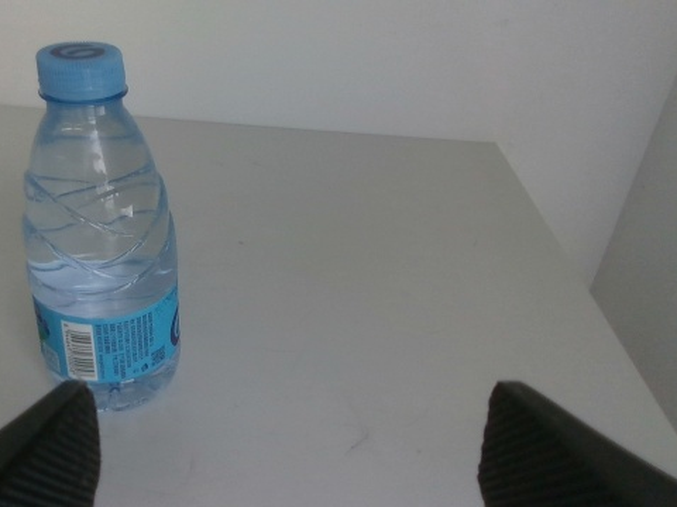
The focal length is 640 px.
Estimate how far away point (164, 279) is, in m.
0.28
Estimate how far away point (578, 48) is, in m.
0.56
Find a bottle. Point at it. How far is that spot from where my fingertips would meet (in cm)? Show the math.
Where the fingertips would meet: at (291, 428), depth ≈ 11.9 cm
Bottle: at (99, 234), depth ≈ 25.3 cm
Forward = object depth - fingertip depth = 25.3 - 11.9 = 13.4 cm
Right of the fingertips ≈ -6.8 cm
Down from the fingertips ≈ -4.1 cm
Distance = √(forward² + right² + down²) = √(13.4² + (-6.8)² + (-4.1)²) = 15.6 cm
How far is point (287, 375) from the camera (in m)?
0.33
